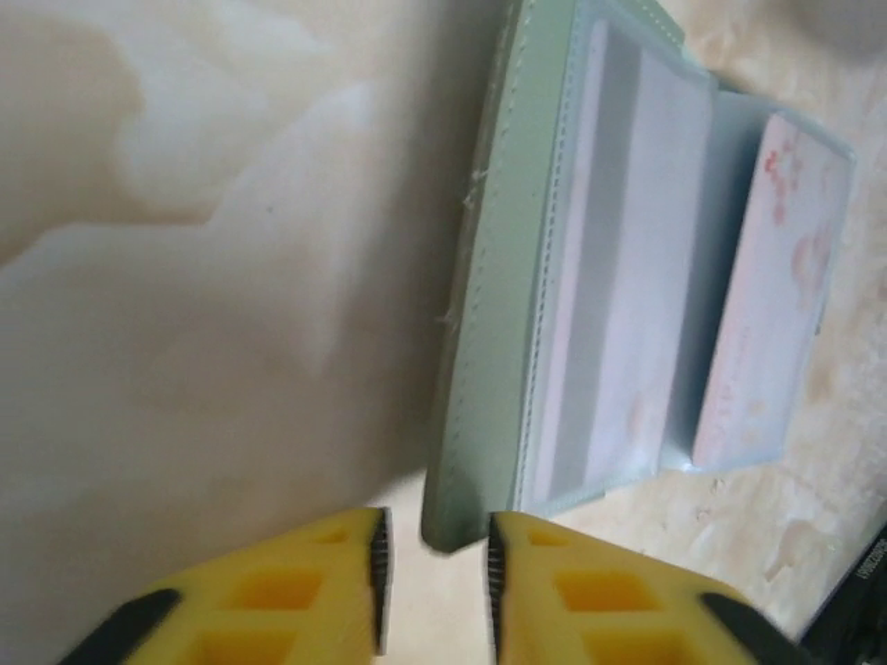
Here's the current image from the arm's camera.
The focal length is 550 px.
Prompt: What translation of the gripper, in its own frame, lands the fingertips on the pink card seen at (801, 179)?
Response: 93 millimeters to the right, 47 millimeters up, 74 millimeters forward

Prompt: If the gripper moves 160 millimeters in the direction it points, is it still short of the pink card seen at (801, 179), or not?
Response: no

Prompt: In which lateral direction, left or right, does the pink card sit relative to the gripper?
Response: right

